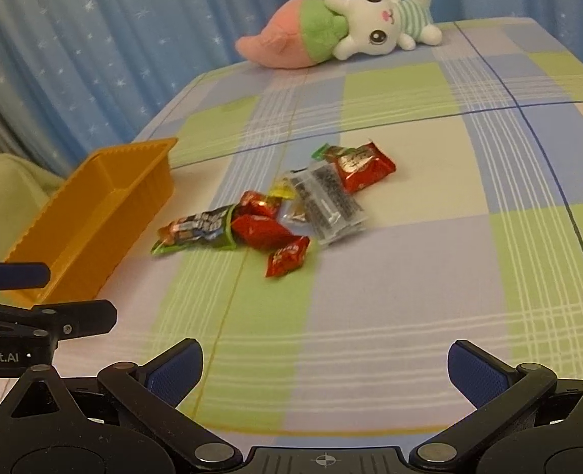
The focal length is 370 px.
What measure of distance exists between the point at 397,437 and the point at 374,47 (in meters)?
0.582

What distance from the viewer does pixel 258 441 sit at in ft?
0.732

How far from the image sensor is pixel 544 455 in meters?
0.045

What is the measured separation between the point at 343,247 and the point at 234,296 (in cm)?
10.2

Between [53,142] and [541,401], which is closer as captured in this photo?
[541,401]

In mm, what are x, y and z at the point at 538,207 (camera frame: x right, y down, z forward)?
(205, -27, 270)

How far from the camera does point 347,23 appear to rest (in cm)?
57.0

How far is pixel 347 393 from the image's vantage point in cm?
22.8

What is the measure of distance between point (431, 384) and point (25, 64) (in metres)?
1.447

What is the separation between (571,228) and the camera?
24.3 cm

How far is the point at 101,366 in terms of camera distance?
317 mm

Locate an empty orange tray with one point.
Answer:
(98, 210)

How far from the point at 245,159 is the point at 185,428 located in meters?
0.443

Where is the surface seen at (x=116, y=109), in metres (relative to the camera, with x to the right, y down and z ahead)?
(-0.577, -0.416, 1.099)

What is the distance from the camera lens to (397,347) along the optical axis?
9.35 inches

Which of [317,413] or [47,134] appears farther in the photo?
[47,134]

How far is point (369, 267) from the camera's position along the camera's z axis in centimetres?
29.3

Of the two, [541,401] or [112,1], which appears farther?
[112,1]
